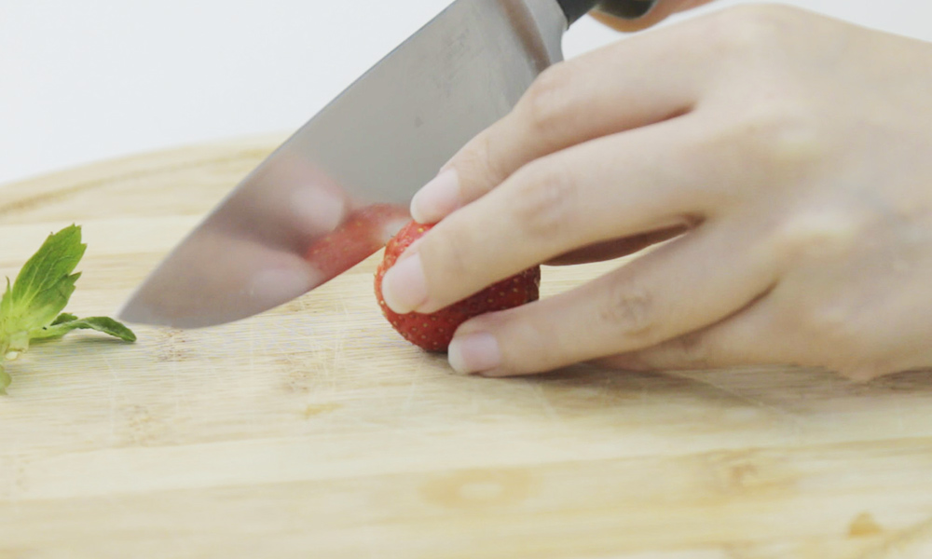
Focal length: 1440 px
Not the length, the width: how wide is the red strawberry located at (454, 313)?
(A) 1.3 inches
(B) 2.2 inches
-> A
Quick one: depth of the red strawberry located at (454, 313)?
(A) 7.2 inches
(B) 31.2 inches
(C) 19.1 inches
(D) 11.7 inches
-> D
